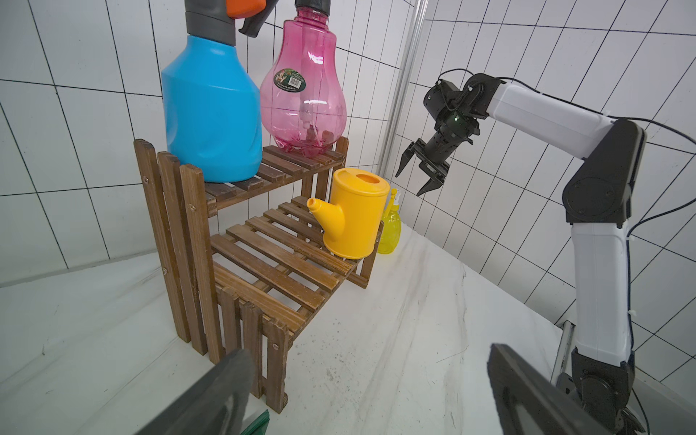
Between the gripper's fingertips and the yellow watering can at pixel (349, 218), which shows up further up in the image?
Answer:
the yellow watering can at pixel (349, 218)
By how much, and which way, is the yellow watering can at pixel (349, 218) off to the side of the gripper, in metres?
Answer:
0.016 left
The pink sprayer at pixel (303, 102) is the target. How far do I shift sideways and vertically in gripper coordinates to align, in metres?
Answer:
0.080 left, 0.069 up
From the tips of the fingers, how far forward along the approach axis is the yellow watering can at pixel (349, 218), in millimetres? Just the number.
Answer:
278
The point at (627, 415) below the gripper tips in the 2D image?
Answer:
yes
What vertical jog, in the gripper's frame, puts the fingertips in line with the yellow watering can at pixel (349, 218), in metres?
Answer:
0.085 down
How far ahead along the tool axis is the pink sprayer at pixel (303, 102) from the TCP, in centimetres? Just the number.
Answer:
31.6
